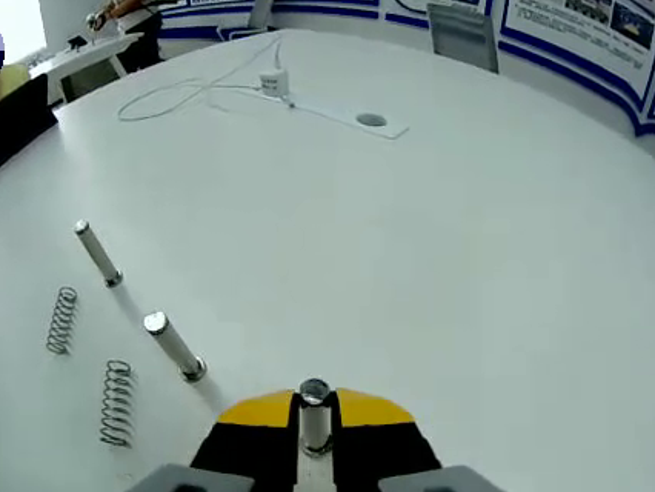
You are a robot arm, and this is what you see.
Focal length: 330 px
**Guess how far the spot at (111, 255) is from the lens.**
8.9in

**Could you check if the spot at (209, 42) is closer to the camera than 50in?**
No

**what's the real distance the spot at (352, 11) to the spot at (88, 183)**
88.5in

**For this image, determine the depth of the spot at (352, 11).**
72.3in

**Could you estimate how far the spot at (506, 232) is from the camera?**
10.3in

